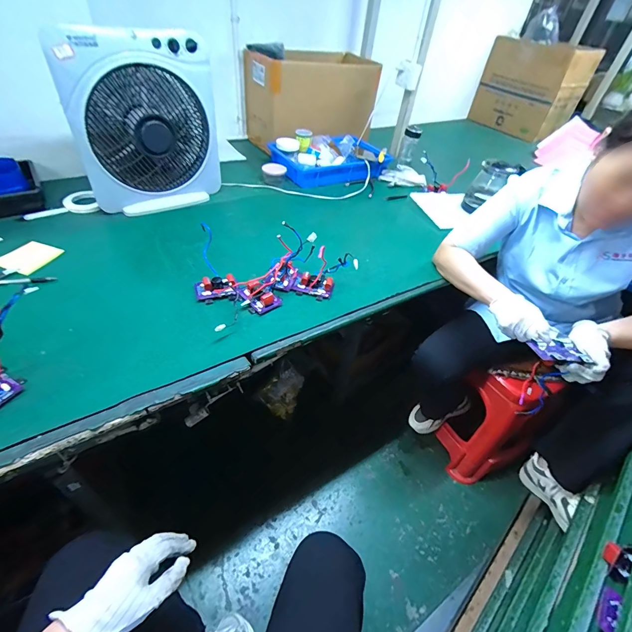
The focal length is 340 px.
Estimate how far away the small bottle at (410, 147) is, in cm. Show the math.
Edge pixels: (415, 125), (400, 164)
Actual size ≈ 17.0 cm
Size in pixels = sqrt((415 - 400)^2 + (164 - 125)^2) = 42 px
Distance = focal length * actual size / size in pixels = 340 * 17.0 / 42 = 137.6 cm
